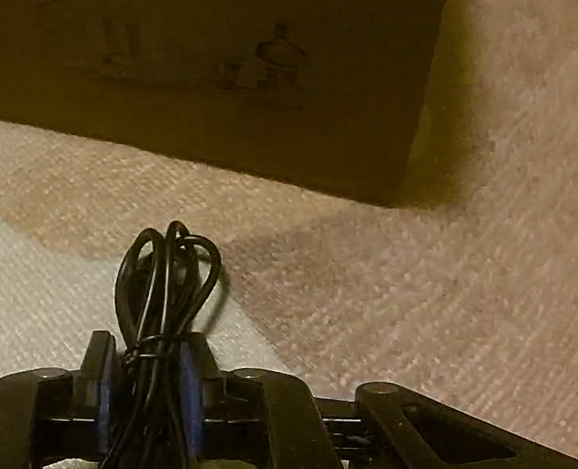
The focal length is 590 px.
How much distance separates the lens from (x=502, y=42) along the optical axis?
0.843 feet

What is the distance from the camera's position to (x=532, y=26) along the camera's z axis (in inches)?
10.52

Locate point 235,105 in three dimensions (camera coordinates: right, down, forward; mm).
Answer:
(-16, -39, 180)

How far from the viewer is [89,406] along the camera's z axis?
9.0 centimetres

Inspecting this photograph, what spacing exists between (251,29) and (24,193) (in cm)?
10.3

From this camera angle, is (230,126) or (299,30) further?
(230,126)

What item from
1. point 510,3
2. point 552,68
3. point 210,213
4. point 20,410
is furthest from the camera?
point 510,3

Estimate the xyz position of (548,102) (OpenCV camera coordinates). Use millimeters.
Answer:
(114, -53, 236)

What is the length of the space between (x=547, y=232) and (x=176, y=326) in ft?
0.434

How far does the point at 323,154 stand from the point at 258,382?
0.345 feet

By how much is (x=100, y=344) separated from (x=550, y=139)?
0.189 m

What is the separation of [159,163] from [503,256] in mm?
123

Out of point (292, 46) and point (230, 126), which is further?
point (230, 126)

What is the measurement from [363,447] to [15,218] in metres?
0.151

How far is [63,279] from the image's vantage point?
0.587 ft

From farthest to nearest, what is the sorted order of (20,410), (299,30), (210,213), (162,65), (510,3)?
(510,3), (210,213), (162,65), (299,30), (20,410)

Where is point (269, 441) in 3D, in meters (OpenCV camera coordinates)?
(-0.002, 0.028, 0.078)

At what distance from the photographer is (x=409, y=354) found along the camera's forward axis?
0.173 meters

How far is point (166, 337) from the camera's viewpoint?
135 millimetres

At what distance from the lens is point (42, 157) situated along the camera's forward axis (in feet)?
0.677

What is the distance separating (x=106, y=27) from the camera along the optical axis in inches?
6.45

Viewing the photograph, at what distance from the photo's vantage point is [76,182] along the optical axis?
200mm

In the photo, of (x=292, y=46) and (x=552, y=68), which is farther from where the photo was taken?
(x=552, y=68)
